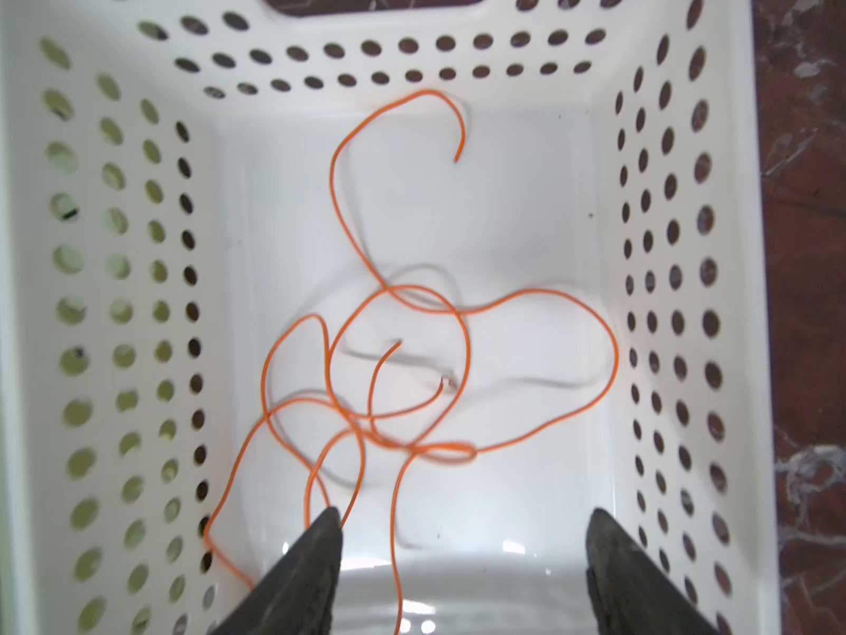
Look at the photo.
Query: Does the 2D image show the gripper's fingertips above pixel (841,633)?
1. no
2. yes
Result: 2
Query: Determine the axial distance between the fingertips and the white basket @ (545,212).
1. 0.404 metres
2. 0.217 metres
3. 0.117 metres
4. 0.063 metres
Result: 3
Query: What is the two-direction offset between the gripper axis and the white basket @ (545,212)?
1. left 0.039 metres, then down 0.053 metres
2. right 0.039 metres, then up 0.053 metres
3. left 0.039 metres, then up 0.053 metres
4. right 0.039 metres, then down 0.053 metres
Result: 2
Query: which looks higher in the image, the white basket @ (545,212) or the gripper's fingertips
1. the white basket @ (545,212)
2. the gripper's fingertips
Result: 1
